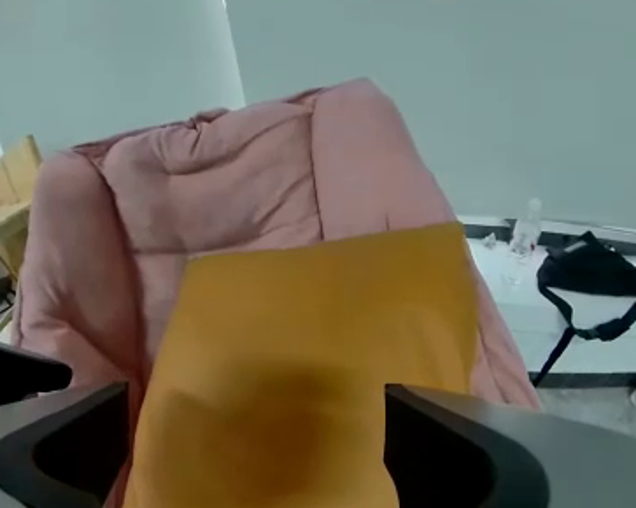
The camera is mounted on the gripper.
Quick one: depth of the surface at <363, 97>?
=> 40cm
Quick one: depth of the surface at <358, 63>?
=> 56cm
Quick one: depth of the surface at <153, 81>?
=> 67cm
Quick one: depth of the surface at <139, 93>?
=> 69cm
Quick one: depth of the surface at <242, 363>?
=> 24cm
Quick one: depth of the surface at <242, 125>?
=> 38cm
